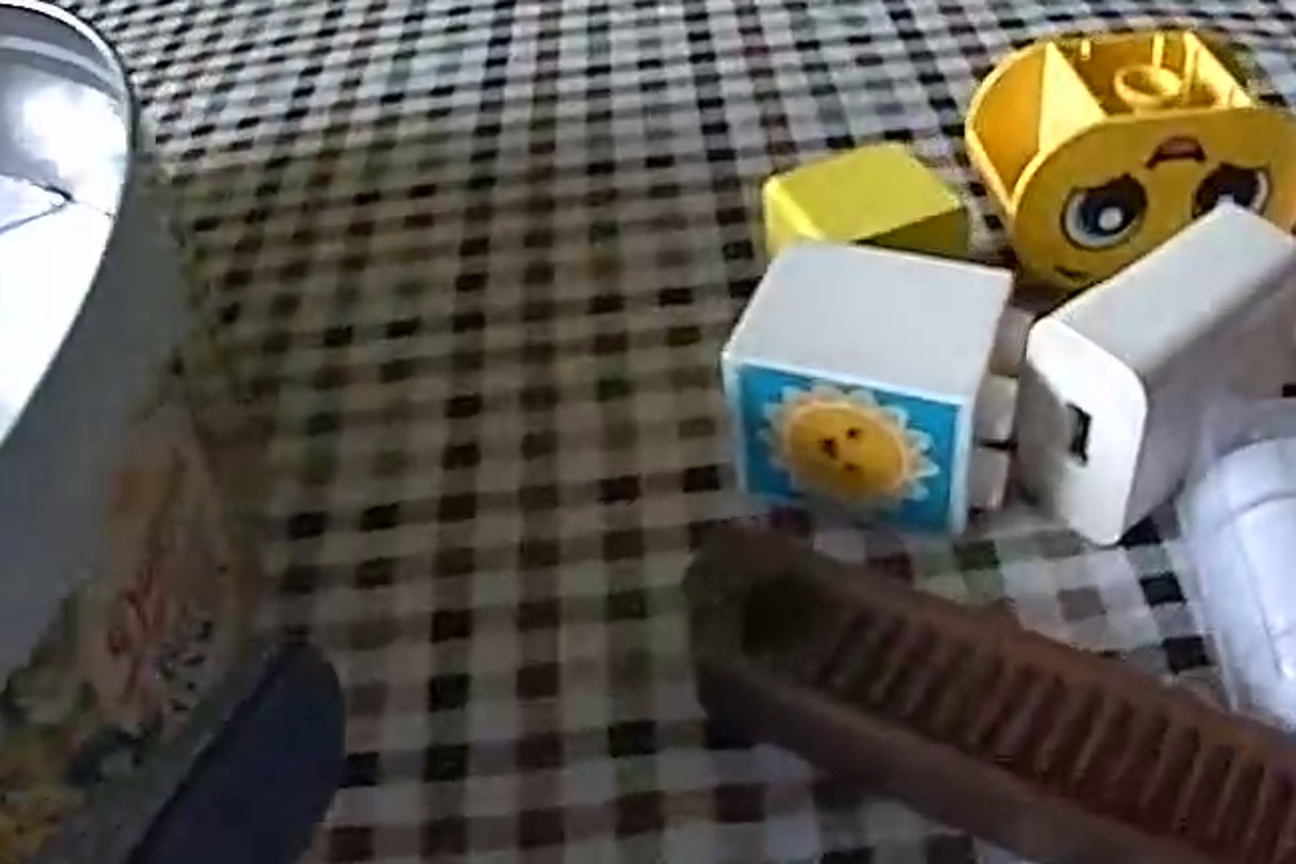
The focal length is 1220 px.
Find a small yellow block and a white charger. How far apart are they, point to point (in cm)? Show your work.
Small yellow block: at (867, 200), depth: about 21.2 cm
White charger: at (1161, 366), depth: about 16.8 cm
Gap in the image plane: about 4.8 cm
Depth gap = 21.2 - 16.8 = 4.4 cm
Distance = sqrt(gap in the image plane^2 + depth gap^2) = sqrt(4.8^2 + 4.4^2) = 6.5 cm
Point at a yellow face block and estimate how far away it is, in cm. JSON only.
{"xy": [1149, 158], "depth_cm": 21.3}
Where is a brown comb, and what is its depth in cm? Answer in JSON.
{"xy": [1019, 743], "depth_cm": 14.4}
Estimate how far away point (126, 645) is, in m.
0.139
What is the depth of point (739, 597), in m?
0.165
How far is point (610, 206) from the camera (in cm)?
26.3
